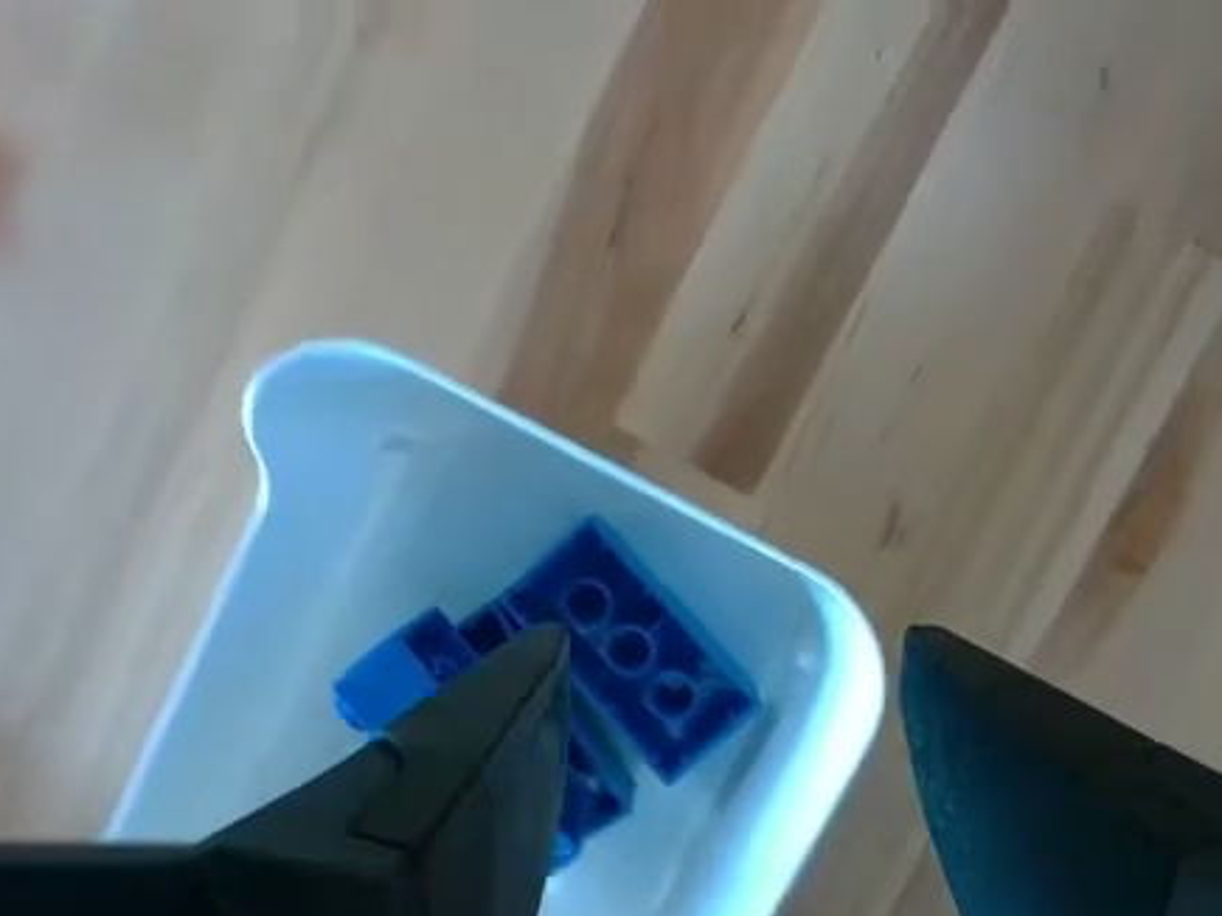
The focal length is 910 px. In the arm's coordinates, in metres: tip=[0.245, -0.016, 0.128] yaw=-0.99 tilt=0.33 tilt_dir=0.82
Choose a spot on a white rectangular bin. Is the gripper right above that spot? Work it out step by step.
White rectangular bin: pixel (366, 608)
Going straight down, the gripper lands at: (747, 571)
Error right in the image: about -0.107 m
Error up in the image: about -0.012 m
Image right, in the arm's axes = (cos(yaw), sin(yaw)) = (cos(-0.99), sin(-0.99)) = (0.549, -0.836)
Image up, in the arm's axes = (-sin(yaw), cos(yaw)) = (0.836, 0.549)
Move = error right * image right + error up * image up = -0.107 * (0.549, -0.836) + (-0.012) * (0.836, 0.549) = (-0.069, 0.083) m
New position = tip + move = (0.245, -0.016) + (-0.069, 0.083) = (0.176, 0.067) m
Distance to move = sqrt((-0.069)^2 + 0.083^2) = 0.108 m
Lined up (within 0.02 m)? 0.108 >= 0.02, so no
